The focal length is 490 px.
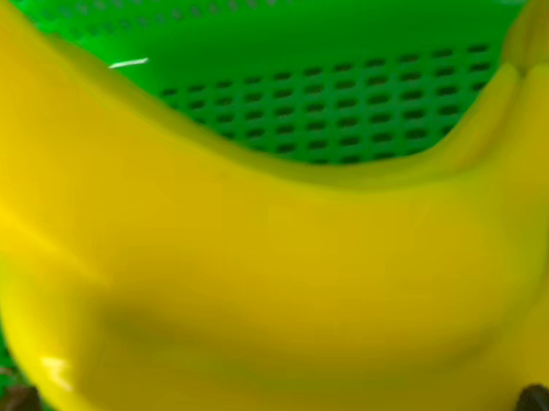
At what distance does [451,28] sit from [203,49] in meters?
0.092

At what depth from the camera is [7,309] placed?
10.2 centimetres

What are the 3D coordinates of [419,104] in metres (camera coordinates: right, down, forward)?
(0.051, -0.034, 0.171)

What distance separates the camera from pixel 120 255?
9.3 centimetres

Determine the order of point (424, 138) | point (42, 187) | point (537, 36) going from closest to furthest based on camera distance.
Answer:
1. point (42, 187)
2. point (537, 36)
3. point (424, 138)

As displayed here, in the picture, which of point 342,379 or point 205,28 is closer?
point 342,379

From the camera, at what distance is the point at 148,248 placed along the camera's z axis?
94 millimetres

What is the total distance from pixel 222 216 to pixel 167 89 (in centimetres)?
11.5

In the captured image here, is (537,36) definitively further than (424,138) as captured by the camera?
No

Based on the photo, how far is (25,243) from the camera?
92 mm

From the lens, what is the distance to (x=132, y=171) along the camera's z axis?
9.5cm

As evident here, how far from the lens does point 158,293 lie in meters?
0.094

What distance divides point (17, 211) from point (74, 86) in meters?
0.025

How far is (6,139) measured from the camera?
0.300 feet

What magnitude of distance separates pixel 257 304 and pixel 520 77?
91 mm

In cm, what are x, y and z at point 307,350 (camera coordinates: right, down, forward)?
(0.6, 2.5, 9.8)

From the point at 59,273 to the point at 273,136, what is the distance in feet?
0.347

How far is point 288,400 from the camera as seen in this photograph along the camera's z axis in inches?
3.92

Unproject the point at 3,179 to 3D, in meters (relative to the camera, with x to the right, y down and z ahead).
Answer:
(-0.050, -0.005, 0.091)

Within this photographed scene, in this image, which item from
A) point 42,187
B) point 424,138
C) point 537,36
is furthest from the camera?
point 424,138

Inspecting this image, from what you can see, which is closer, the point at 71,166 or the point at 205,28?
the point at 71,166

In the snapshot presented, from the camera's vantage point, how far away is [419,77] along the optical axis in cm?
17.2

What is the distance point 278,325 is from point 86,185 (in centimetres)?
4.4
